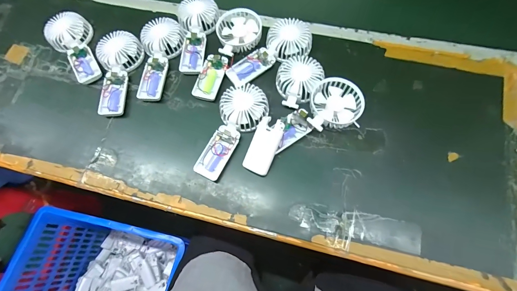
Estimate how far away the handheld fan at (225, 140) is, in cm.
45.8
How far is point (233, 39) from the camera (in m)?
0.497
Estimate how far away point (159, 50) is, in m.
0.502
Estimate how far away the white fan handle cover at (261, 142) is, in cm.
43.4
